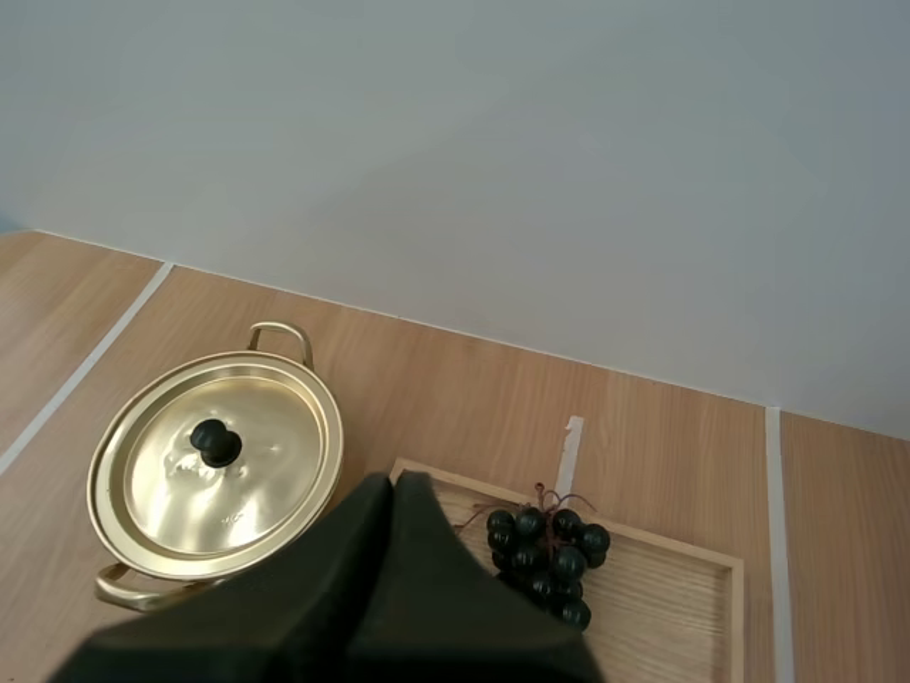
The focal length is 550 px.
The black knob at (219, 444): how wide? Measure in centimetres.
2.3
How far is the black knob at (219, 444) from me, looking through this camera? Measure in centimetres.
35.9
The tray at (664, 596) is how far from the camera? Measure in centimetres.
38.2
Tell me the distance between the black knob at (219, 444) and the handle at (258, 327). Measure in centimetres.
10.5
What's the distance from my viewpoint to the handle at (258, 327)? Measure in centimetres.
42.9
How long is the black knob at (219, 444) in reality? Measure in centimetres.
3.3
